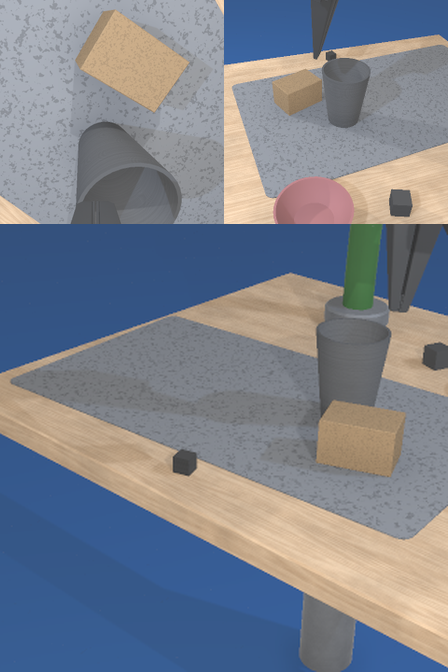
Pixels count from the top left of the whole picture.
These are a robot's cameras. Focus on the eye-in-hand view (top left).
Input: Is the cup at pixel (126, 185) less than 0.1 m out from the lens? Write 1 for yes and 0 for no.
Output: 0
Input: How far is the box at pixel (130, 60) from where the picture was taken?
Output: approx. 19.6 cm
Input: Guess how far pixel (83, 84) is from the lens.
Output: approx. 24.3 cm
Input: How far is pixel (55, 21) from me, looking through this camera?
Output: approx. 21.8 cm
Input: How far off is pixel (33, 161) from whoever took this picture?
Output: approx. 26.0 cm
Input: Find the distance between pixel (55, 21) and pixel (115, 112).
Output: approx. 10.7 cm
